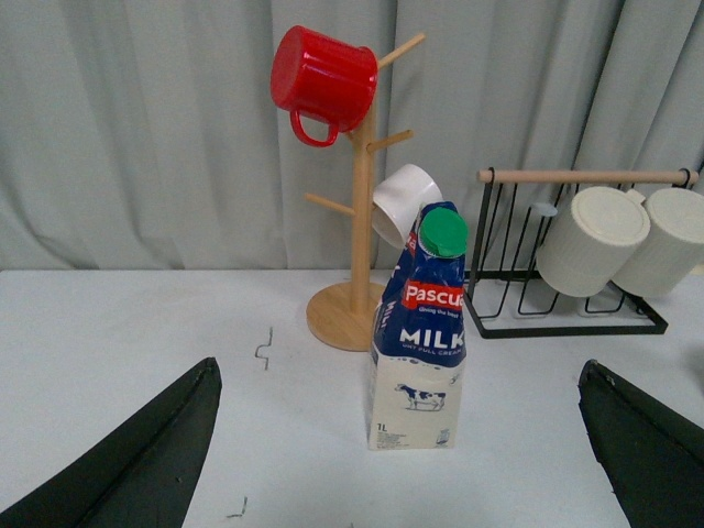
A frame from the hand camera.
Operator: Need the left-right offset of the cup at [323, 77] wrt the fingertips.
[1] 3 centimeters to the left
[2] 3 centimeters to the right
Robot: [1]
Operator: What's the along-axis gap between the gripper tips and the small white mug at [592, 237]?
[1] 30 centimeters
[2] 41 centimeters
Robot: [1]
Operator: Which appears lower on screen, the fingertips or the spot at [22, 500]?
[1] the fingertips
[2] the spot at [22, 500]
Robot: [2]
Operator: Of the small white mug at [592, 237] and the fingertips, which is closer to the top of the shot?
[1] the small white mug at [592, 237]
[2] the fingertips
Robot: [1]
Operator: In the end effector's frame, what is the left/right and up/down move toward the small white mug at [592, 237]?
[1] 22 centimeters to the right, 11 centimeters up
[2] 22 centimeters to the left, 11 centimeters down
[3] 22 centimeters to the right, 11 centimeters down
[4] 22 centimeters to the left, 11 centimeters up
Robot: [3]
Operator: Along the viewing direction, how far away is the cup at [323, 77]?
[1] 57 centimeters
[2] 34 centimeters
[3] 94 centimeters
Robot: [2]
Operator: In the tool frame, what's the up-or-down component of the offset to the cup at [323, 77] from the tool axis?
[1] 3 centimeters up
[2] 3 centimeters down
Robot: [1]
